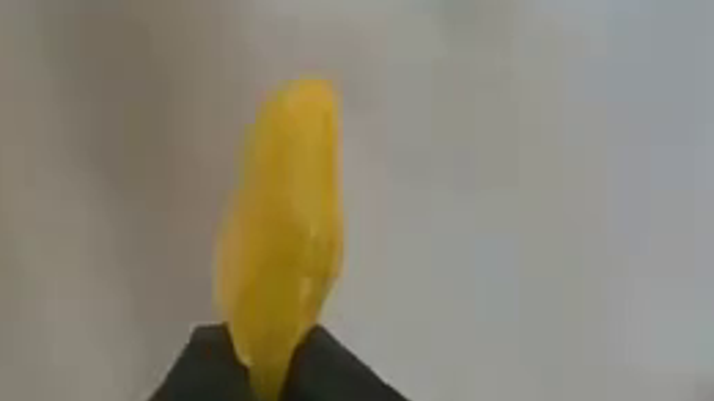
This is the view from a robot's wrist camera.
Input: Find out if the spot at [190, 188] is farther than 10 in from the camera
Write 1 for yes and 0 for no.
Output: 0
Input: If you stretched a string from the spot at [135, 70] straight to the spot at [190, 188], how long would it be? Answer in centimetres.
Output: Estimated: 2.3 cm.
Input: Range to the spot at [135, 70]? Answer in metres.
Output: Looks like 0.148 m.
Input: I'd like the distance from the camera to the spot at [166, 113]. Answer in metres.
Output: The camera is 0.151 m from the spot at [166, 113].
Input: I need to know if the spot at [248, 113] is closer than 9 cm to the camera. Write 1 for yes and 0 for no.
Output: 0
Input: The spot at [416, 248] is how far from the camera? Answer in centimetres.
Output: The camera is 16.8 cm from the spot at [416, 248].
